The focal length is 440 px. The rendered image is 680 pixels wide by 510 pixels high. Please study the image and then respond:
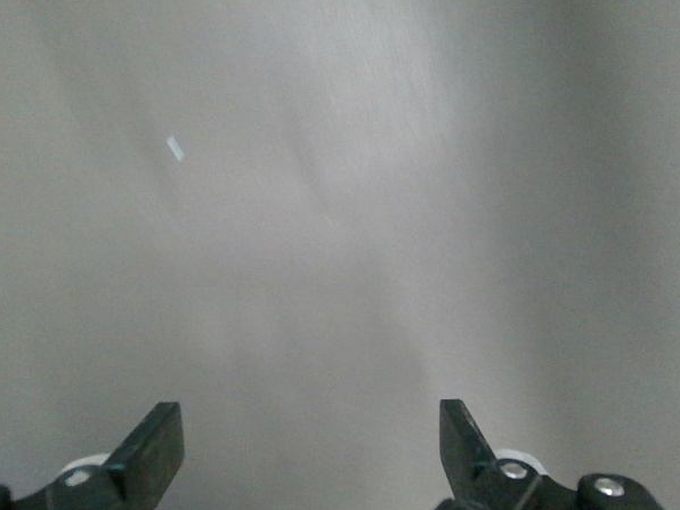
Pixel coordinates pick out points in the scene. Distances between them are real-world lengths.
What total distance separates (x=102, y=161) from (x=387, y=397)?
10.05 inches

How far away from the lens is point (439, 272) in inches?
11.67

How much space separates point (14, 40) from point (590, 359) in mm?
442

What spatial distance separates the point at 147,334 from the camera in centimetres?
31.3

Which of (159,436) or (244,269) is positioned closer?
(159,436)

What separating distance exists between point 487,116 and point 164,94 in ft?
0.693

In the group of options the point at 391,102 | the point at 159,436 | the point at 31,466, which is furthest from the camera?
the point at 31,466

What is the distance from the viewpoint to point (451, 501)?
8.7 centimetres

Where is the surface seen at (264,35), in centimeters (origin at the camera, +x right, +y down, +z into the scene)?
(-4.9, -14.1, 28.5)

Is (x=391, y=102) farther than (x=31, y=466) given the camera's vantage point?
No

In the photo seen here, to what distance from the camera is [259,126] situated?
0.292 m

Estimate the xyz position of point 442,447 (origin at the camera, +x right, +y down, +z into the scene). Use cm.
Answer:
(3.4, 6.5, 14.6)

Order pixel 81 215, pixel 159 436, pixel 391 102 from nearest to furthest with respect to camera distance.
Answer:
pixel 159 436
pixel 391 102
pixel 81 215

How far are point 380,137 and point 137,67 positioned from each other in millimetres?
167

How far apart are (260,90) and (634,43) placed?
9.27 inches

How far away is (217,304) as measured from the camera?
30.8 cm

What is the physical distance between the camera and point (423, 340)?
0.993 feet

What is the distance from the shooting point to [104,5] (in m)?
0.288

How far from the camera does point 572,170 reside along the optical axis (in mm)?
284

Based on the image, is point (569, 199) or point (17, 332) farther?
point (17, 332)

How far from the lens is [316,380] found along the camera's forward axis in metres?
0.310

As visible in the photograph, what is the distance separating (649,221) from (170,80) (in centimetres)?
32.6

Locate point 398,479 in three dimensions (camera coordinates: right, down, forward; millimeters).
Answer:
(42, 163, 316)
